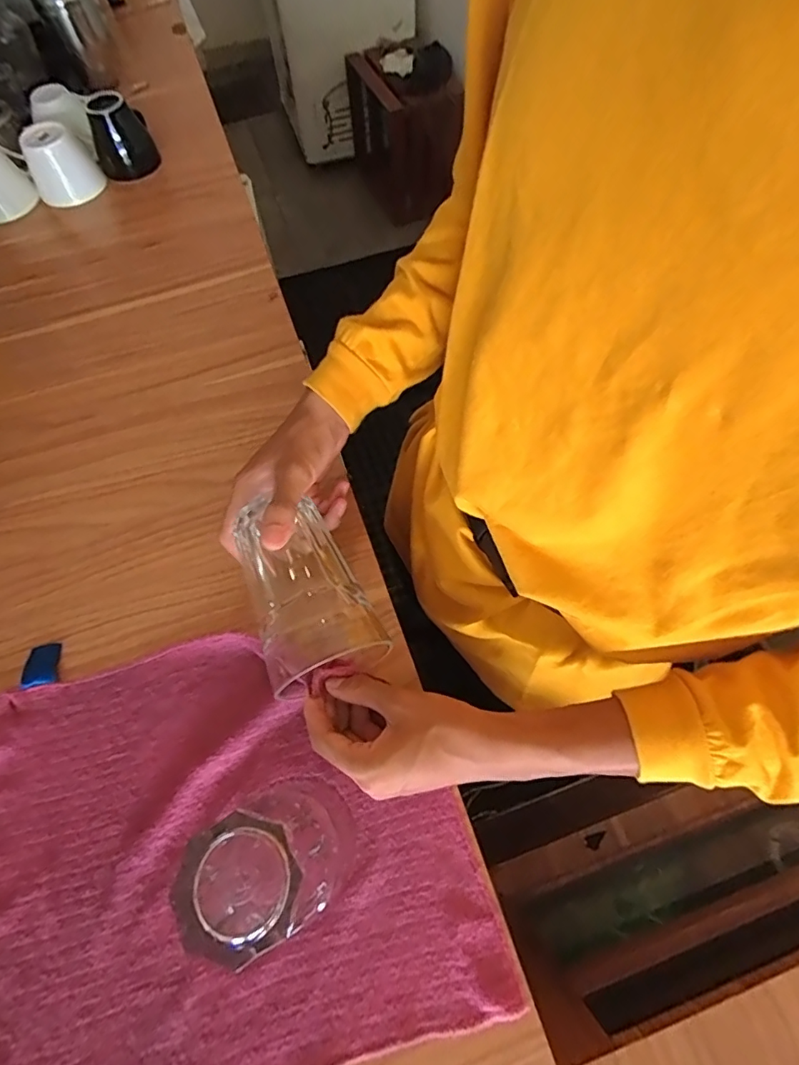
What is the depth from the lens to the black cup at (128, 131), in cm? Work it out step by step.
Edge pixels: (102, 91), (139, 179)
True size across the view: about 13.1 cm
Apparent size = sqrt((139 - 102)^2 + (179 - 91)^2) = 95 px
Focal length: about 510 px
Distance = focal length * true size / apparent size = 510 * 13.1 / 95 = 70.3 cm
